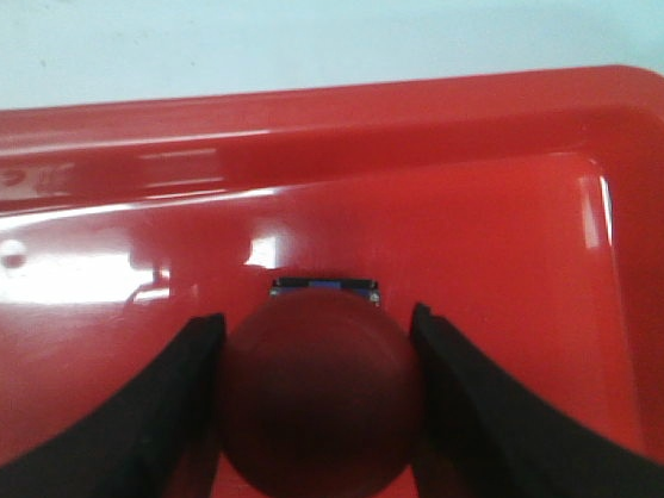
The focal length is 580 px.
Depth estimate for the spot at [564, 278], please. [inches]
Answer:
8.7 inches.
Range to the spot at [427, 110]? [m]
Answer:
Depth: 0.178 meters.
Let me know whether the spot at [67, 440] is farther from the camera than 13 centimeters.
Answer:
No.
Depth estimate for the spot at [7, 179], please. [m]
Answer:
It's about 0.160 meters away.
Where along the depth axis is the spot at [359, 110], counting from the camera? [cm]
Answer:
About 17.3 centimeters.
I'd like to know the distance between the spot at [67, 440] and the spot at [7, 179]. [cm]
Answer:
Around 11.2 centimeters, point to point.
